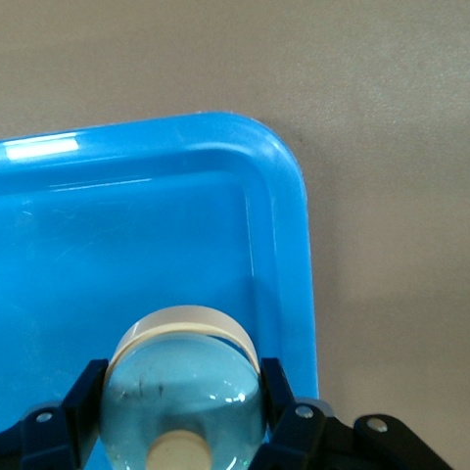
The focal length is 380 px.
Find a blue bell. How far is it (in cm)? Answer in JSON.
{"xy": [182, 386], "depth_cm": 11.6}
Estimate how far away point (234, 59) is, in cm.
17.2
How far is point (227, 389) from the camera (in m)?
0.118
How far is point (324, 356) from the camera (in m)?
0.196
